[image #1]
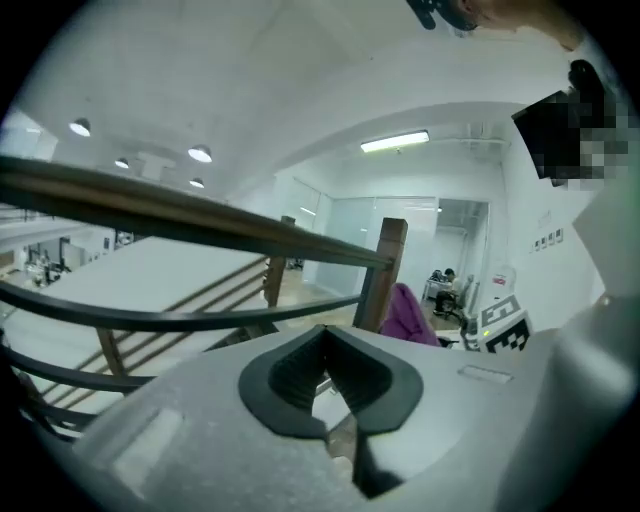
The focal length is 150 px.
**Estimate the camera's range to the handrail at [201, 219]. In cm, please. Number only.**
20.1

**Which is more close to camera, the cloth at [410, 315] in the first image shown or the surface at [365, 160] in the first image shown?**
cloth at [410, 315] in the first image shown

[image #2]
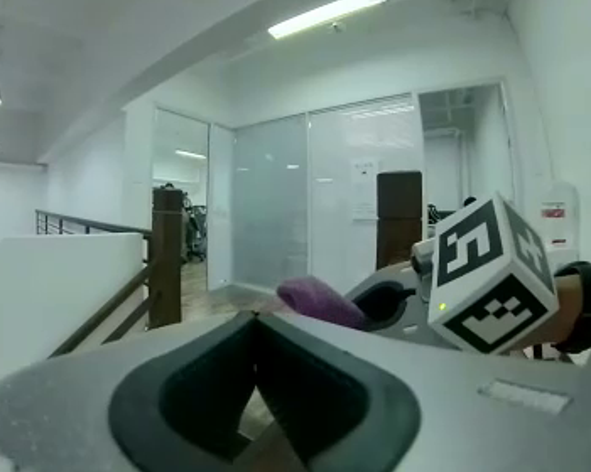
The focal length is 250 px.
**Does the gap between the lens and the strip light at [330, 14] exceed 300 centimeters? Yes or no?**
no

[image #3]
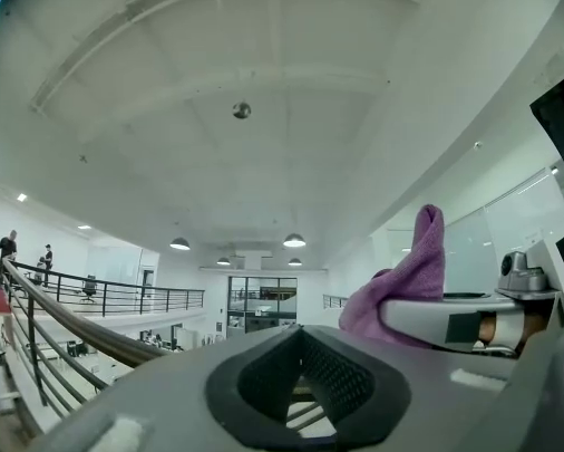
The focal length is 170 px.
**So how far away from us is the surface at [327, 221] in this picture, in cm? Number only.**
516.9

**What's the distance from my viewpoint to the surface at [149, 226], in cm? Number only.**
440.5

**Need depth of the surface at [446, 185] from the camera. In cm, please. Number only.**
241.0

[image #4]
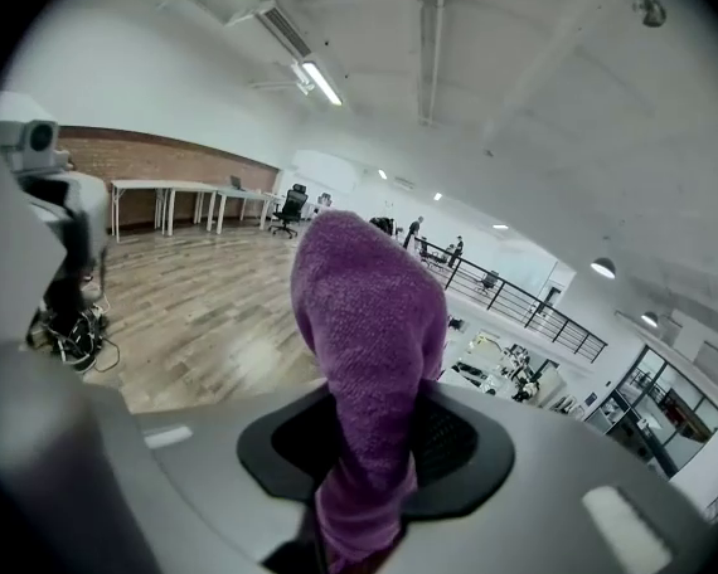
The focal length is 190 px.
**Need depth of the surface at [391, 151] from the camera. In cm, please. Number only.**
353.3

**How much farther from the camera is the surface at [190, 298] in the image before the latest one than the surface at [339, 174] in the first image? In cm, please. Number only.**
248.2

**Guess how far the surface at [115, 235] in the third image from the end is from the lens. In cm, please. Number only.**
125.7

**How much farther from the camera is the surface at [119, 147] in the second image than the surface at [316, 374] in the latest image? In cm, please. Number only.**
72.8

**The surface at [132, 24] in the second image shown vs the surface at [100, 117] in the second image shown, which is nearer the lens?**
surface at [132, 24] in the second image shown

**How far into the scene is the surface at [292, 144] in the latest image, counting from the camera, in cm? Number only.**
398.7

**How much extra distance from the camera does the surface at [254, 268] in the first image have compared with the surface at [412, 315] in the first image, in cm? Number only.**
153.6

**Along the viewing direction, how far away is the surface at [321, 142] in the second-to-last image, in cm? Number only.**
279.4

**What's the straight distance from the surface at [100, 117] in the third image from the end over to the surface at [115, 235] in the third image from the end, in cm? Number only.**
177.5

